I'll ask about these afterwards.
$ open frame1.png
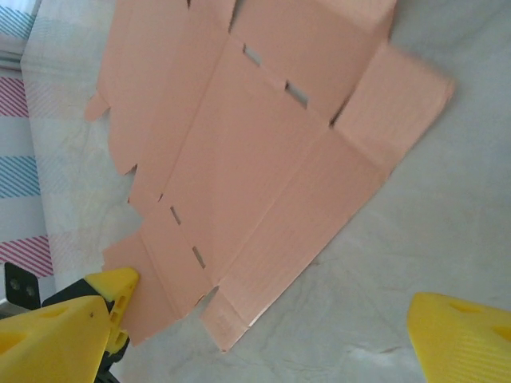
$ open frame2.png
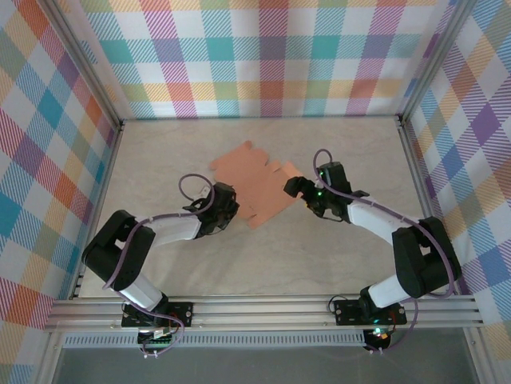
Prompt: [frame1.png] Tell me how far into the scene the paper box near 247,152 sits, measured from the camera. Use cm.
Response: 20.6

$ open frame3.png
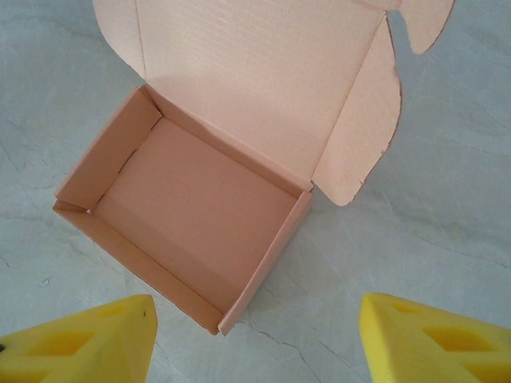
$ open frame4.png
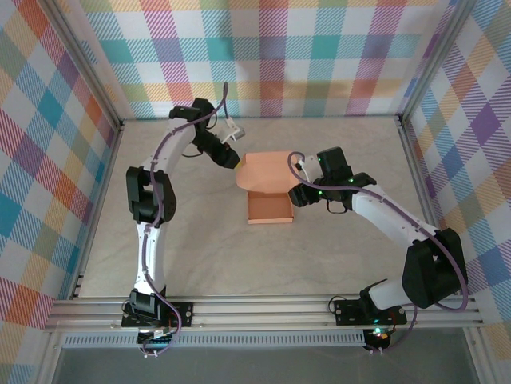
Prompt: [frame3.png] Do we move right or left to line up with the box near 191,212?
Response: left

